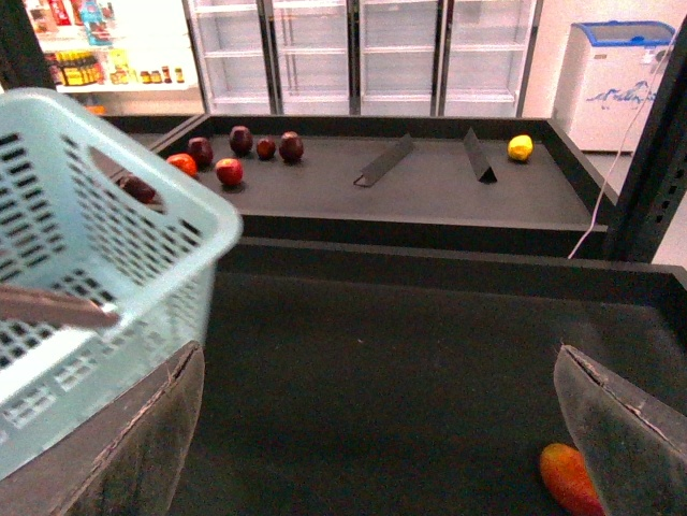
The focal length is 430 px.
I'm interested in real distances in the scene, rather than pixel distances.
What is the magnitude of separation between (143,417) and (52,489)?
17 millimetres

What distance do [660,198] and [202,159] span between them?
3.782 feet

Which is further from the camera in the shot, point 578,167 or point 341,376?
point 578,167

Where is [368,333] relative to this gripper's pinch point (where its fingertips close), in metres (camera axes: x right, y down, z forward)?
(0.033, 0.093, 0.602)

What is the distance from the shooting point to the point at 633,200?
2.331 feet

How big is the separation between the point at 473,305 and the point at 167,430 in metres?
0.721

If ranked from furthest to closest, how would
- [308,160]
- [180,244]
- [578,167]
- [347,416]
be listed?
[308,160] → [578,167] → [347,416] → [180,244]

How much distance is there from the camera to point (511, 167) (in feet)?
4.037

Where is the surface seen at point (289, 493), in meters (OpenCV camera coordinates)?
(-0.062, 0.265, 0.488)

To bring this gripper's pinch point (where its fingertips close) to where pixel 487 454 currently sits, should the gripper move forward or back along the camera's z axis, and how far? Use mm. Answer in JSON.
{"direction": "forward", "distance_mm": 419}

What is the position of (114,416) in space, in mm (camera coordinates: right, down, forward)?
(-39, 26, 73)

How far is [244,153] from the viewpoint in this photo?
1.385 meters

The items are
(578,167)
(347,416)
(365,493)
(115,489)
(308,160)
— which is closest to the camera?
(115,489)

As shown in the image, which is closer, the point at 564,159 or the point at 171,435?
the point at 171,435

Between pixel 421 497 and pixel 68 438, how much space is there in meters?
0.494

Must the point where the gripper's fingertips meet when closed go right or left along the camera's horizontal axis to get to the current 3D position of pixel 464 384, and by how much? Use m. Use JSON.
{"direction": "right", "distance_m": 0.165}

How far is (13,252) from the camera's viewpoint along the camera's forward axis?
46.4 cm

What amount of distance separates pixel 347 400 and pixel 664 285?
1.858 ft

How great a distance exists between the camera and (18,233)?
0.461 metres

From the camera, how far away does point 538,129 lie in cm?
137.1

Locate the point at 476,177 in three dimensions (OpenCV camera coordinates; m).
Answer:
(0.365, -0.235, 1.176)

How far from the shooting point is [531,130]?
137.8cm

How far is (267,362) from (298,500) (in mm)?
216

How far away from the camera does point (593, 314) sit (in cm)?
72.3

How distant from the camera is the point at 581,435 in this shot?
0.090 m

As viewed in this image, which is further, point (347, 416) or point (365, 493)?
point (347, 416)

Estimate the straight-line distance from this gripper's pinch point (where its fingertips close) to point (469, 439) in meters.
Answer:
0.505
